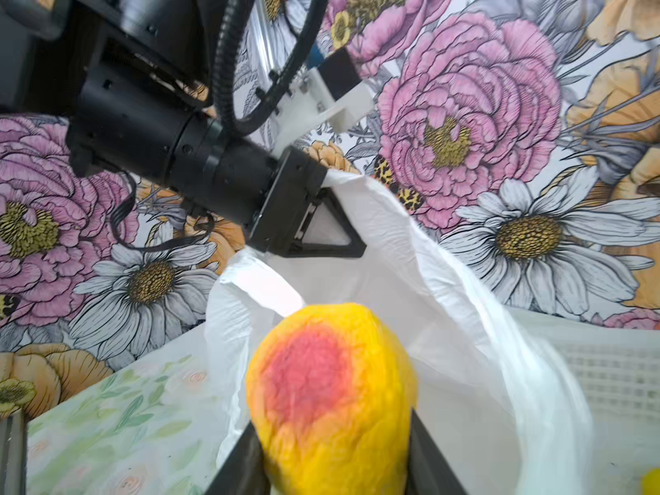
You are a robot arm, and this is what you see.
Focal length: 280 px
[request] how far away is point (611, 412) from the camera in this shot
A. 0.313 meters B. 0.145 meters C. 0.031 meters D. 0.068 meters
[reply] A.
[request] Is it the red blush at (328, 398) or point (564, 302) that's closer to the camera?
A. point (564, 302) B. the red blush at (328, 398)
[reply] B.
[request] Is point (549, 293) at less than 1 meter from the camera?
A. No B. Yes
[reply] B.
[request] Estimate the camera's range to point (360, 398).
A. 0.314 meters B. 0.147 meters C. 0.068 meters D. 0.032 meters
[reply] C.
[request] At what distance from the camera does point (220, 266) appear?
A. 0.775 meters B. 0.432 meters
[reply] A.
[request] I'd like to know the distance between the red blush at (328, 398) and point (564, 302).
A. 0.610 meters B. 1.077 meters C. 3.364 meters D. 1.904 meters
[reply] A.
[request] Say which is nearer to the lens: point (578, 74) or point (58, 199).
A. point (58, 199) B. point (578, 74)
[reply] B.
